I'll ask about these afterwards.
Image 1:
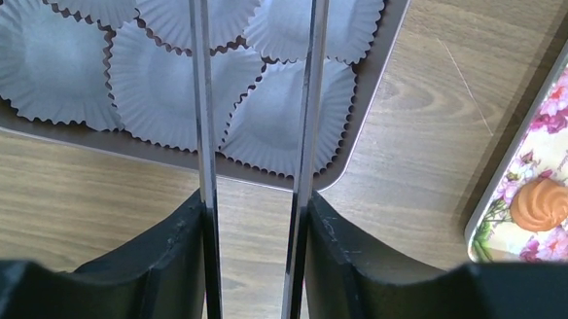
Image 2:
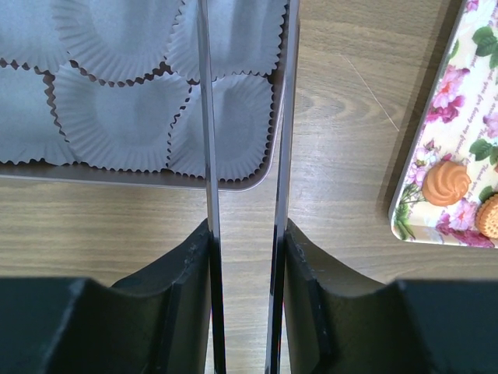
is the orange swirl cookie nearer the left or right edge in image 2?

Right

